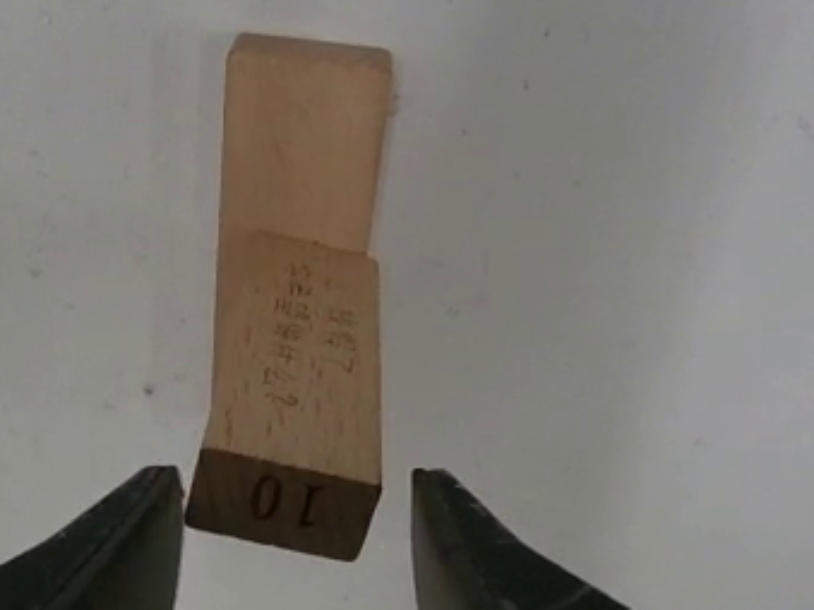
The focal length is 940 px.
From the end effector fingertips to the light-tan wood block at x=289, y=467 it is 24 mm.
